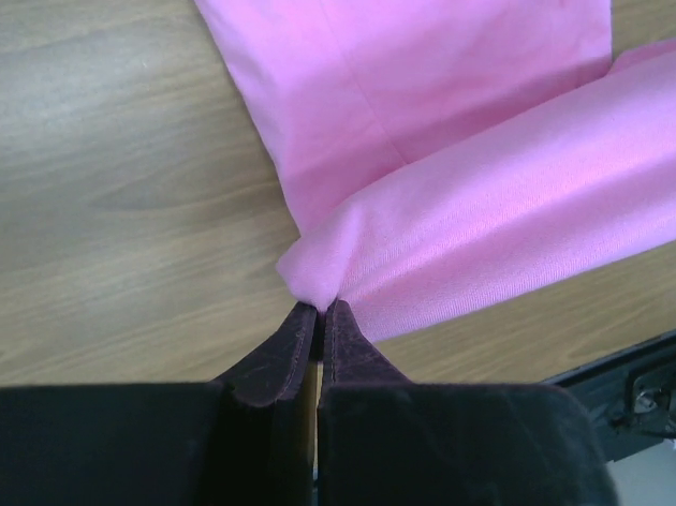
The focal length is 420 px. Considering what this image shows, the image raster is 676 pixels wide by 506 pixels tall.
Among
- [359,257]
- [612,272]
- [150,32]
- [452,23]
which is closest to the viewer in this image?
[359,257]

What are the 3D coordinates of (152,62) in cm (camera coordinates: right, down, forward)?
(-9.5, -9.8, 21.6)

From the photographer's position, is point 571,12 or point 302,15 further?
point 571,12

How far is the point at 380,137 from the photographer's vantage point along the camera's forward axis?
0.26 m

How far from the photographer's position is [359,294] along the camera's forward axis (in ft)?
0.48

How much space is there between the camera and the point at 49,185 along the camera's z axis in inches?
8.75

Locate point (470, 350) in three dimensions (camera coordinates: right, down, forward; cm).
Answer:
(10.7, 7.9, 33.7)

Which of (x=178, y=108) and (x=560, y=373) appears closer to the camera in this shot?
(x=178, y=108)

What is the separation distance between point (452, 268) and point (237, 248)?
15.0 cm

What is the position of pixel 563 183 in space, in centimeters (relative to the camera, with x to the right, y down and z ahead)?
(8.4, -2.6, 15.6)

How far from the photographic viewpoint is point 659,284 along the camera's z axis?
0.37m

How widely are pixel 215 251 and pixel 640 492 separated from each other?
0.55m

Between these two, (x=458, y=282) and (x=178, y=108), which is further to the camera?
(x=178, y=108)

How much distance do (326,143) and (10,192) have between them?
0.17m

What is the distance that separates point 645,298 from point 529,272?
0.30m

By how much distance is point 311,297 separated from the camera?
5.51 inches

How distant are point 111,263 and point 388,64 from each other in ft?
0.65

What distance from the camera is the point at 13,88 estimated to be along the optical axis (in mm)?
205

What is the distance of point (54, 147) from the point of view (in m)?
0.22

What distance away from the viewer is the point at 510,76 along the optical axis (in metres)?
0.27

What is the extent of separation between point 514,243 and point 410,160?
0.13m

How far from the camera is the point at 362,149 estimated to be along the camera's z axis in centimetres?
25.6

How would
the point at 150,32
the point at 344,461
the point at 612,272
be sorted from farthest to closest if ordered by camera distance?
the point at 612,272
the point at 150,32
the point at 344,461
